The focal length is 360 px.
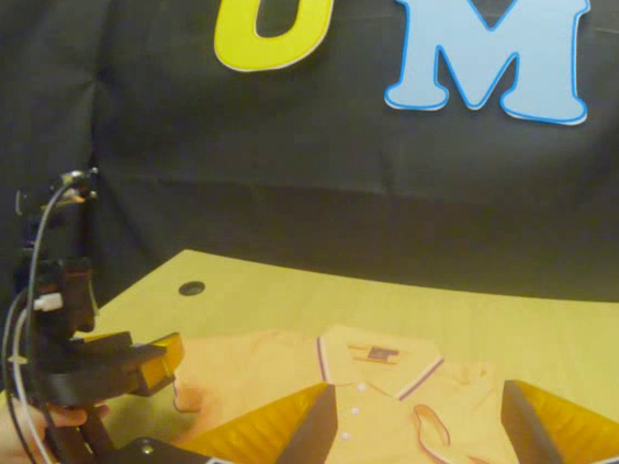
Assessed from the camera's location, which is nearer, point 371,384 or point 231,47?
point 371,384

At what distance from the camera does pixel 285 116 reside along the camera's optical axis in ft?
2.148

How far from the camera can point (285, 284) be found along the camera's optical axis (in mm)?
645

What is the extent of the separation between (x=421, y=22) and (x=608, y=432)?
66.7 centimetres

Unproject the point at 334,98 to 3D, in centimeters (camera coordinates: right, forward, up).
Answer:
(3.2, 60.7, 27.9)

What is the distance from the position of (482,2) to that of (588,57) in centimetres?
21.8

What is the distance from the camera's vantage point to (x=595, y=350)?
36.6 cm

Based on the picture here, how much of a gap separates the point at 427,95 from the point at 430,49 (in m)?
0.099

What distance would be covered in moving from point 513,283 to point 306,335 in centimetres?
39.8

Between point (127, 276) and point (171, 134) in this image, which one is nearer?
point (171, 134)

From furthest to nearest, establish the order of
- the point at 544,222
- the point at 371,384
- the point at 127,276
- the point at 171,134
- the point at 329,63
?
the point at 127,276
the point at 171,134
the point at 329,63
the point at 544,222
the point at 371,384

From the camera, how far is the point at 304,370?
42.7 cm

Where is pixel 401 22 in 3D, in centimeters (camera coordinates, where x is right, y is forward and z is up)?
(12.9, 51.0, 42.9)

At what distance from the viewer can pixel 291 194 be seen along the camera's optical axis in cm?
70.1

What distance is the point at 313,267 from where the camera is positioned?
736 millimetres

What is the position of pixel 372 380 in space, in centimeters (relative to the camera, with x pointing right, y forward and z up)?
(6.9, 40.1, -21.2)

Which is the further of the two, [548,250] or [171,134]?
[171,134]

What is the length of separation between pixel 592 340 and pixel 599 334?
0.088ft

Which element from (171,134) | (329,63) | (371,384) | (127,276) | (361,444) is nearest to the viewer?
(361,444)

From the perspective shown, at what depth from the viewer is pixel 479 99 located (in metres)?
0.502

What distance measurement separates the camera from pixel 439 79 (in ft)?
1.708

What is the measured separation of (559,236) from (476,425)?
1.367 feet

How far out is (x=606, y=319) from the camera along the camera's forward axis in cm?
42.0
